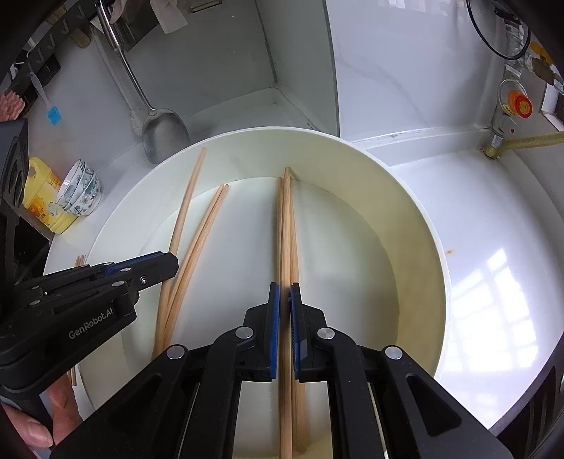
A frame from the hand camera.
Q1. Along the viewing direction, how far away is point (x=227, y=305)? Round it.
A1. 6 inches

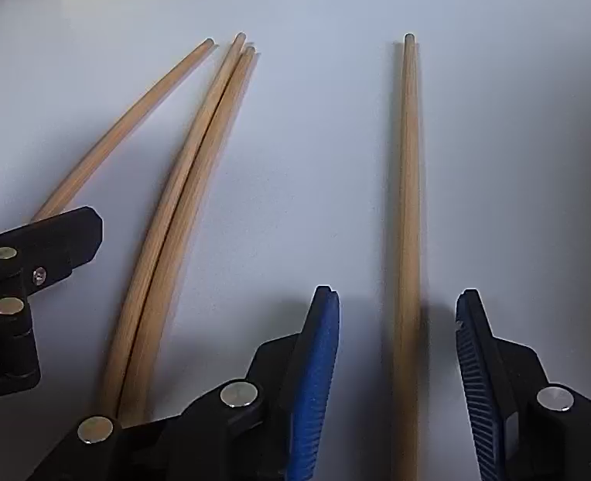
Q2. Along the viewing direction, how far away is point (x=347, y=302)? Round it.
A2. 5 inches

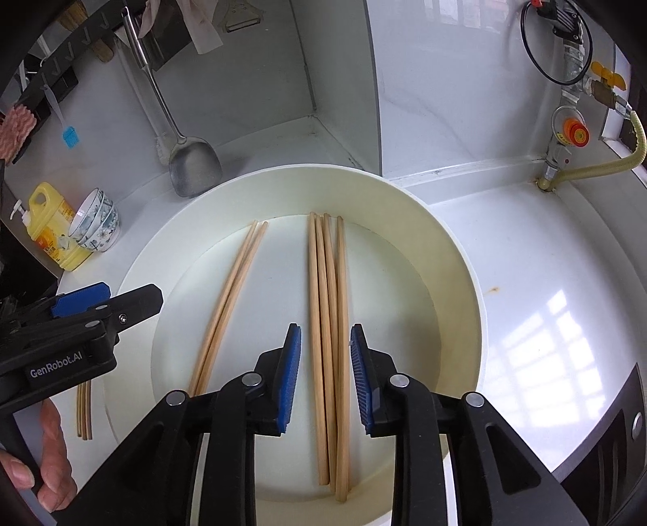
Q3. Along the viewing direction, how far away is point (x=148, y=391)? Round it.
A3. 7 inches

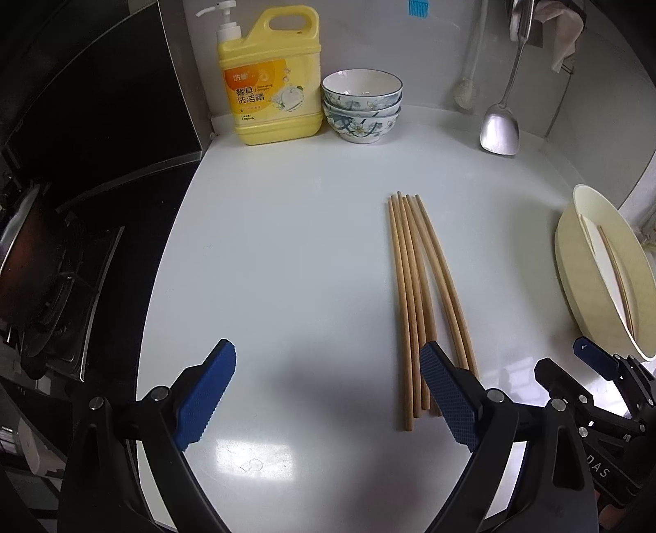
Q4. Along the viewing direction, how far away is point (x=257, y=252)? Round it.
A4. 10 inches

